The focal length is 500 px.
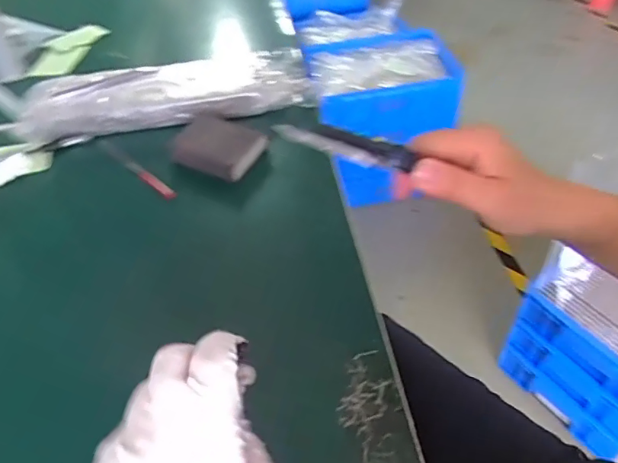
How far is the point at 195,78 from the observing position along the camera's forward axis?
65.3 centimetres

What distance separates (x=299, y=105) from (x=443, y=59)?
793 millimetres

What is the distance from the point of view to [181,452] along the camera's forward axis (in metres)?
0.21

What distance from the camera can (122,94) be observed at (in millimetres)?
633

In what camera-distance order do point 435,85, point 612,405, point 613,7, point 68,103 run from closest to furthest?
point 68,103
point 612,405
point 435,85
point 613,7

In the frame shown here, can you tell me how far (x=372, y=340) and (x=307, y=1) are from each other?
1547 mm

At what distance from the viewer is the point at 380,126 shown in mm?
1359

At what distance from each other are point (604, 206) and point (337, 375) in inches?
12.28

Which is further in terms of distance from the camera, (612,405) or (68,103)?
(612,405)

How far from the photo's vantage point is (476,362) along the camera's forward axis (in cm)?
132.0

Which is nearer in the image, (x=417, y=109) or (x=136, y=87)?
(x=136, y=87)

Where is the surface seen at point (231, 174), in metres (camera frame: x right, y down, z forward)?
(-0.087, -0.063, 0.559)

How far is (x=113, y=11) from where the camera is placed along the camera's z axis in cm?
139.7

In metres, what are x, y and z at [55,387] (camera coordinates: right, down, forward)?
(-0.342, 0.211, 0.677)

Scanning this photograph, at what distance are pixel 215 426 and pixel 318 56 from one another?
129.5 cm

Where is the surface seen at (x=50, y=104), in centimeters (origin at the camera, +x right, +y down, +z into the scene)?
(-32.3, -15.9, 62.8)

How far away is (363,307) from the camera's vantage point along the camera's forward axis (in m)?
0.52

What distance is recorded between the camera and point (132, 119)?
0.62 meters

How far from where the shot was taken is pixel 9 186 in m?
0.60

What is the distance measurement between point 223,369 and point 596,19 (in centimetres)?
223.9

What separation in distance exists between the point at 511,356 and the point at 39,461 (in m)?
0.89

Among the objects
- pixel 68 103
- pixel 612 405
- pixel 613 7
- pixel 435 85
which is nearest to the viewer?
pixel 68 103

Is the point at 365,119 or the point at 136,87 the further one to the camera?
the point at 365,119
